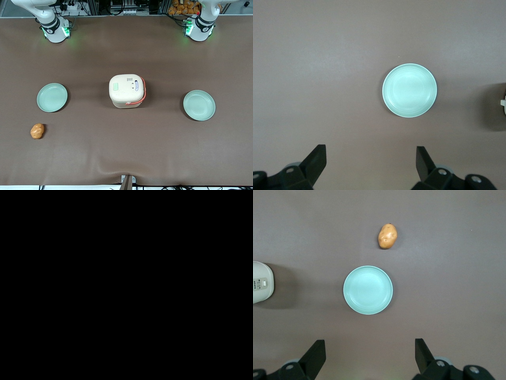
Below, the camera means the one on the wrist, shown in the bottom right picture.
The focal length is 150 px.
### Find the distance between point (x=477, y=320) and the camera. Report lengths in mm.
649

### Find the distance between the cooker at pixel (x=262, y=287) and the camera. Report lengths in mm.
554

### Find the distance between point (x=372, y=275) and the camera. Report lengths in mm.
617

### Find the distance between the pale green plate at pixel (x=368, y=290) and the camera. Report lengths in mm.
626

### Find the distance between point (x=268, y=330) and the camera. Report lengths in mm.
662

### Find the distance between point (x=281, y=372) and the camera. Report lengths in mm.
89

